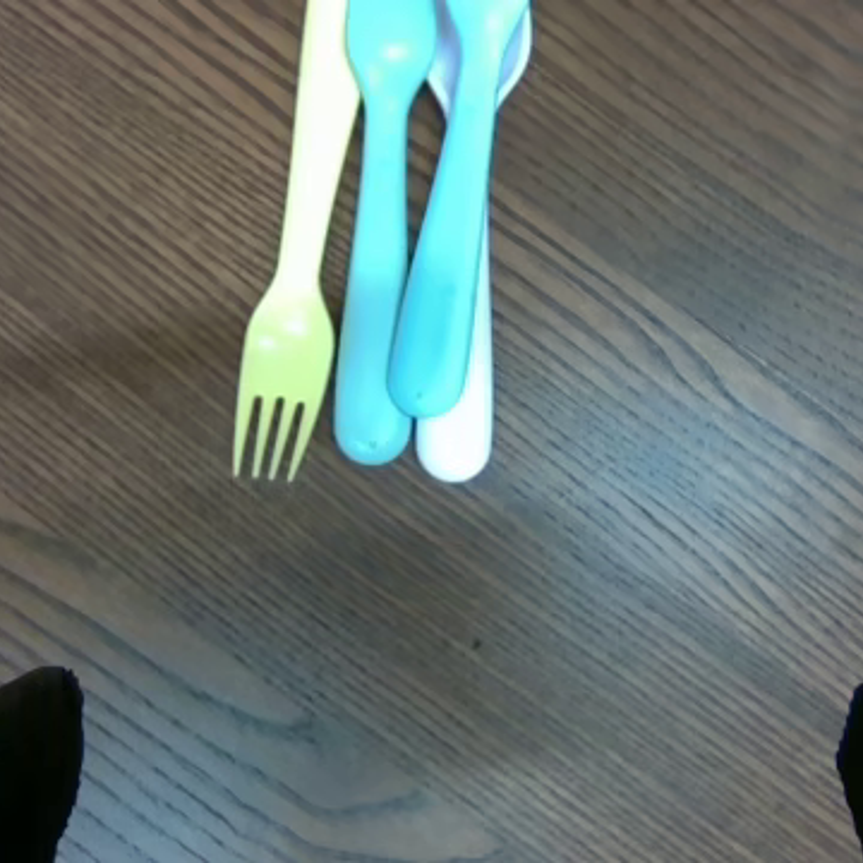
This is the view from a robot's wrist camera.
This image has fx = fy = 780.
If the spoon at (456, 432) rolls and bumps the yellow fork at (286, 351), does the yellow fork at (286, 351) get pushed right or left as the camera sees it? left
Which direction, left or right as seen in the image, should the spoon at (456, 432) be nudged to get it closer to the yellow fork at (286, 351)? left
